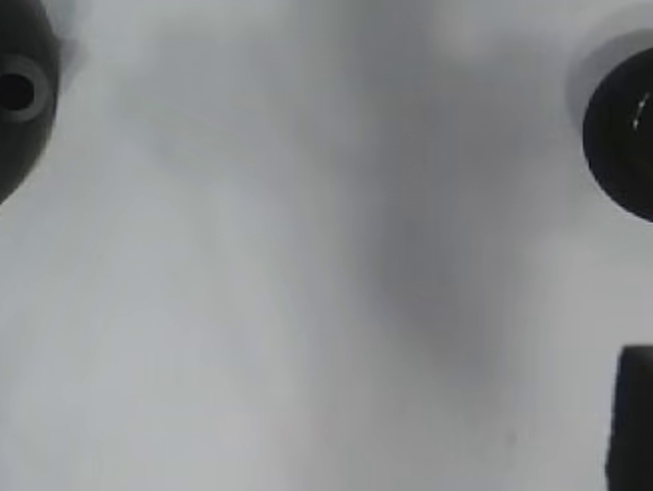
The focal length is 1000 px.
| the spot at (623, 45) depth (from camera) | 0.306 meters |
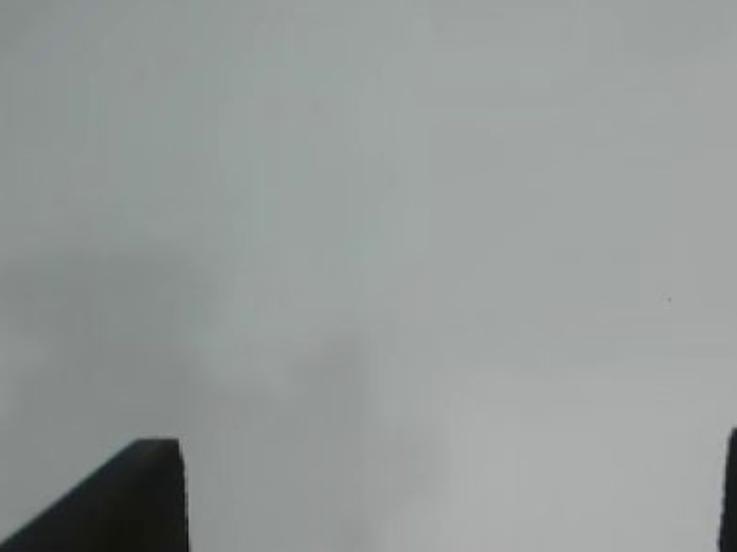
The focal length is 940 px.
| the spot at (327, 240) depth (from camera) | 0.428 meters |
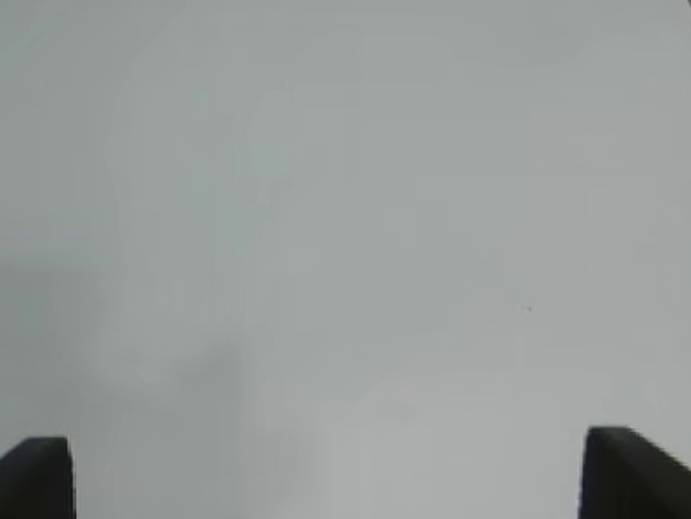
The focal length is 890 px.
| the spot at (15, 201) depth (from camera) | 0.442 meters |
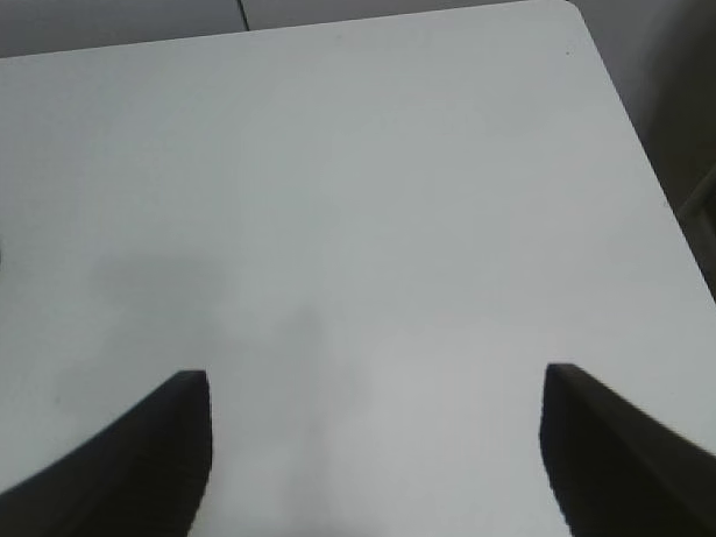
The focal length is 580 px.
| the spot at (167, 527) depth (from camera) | 0.099 meters |
